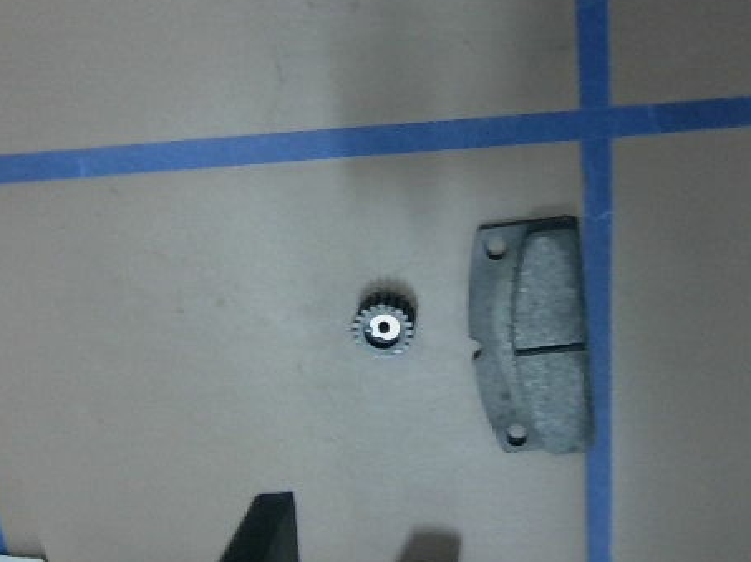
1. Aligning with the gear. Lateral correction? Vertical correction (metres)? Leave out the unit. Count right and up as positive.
-0.043, +0.011
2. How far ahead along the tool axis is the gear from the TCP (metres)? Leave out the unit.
0.112
